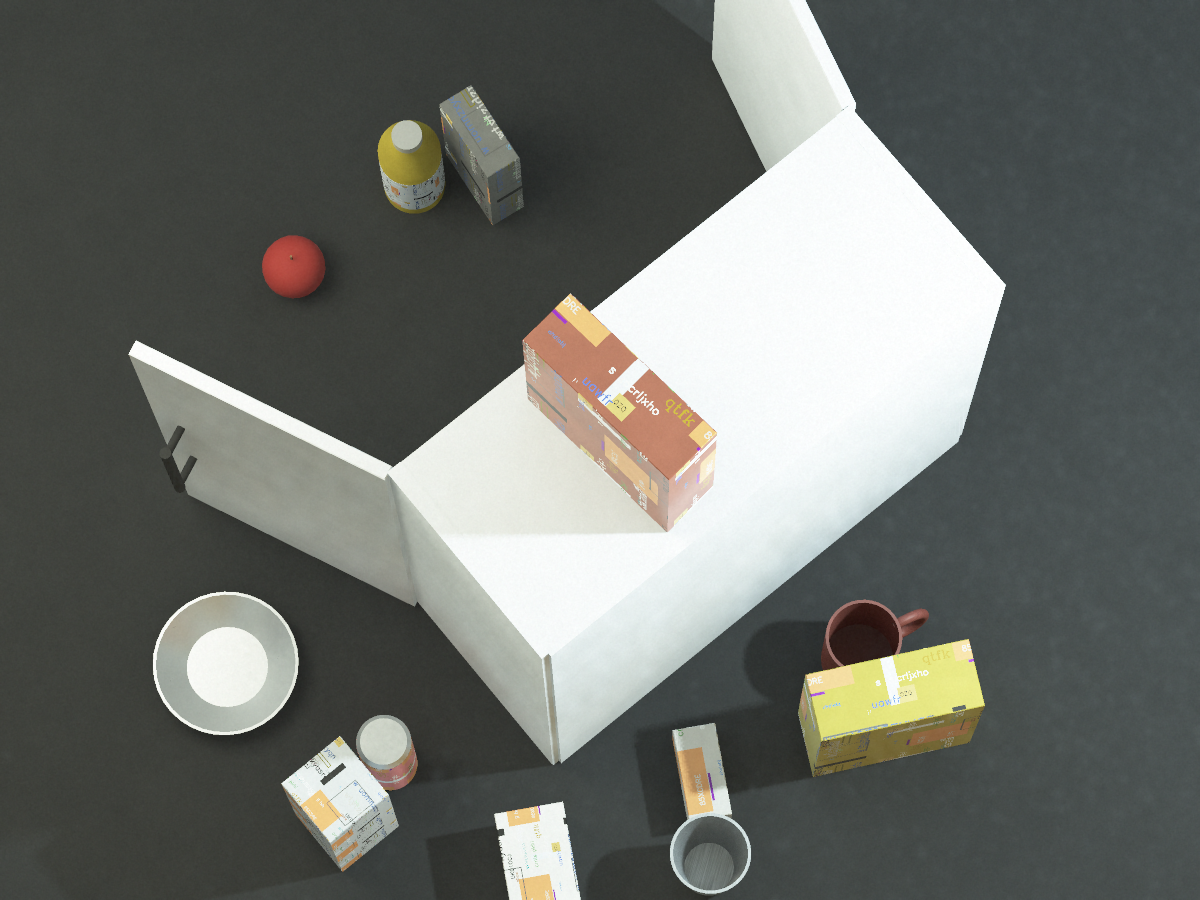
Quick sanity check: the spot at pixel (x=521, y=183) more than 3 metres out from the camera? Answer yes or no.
Yes

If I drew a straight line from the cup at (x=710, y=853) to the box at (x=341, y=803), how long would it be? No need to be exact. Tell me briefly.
Approximately 0.4 metres.

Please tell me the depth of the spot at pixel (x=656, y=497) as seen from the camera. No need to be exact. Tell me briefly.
The camera is 3.9 metres from the spot at pixel (x=656, y=497).

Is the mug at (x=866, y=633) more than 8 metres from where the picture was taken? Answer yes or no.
No

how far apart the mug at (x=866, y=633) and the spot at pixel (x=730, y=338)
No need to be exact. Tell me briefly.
That's roughly 0.6 metres.

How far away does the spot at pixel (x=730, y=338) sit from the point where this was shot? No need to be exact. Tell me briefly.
It's 4.1 metres away.

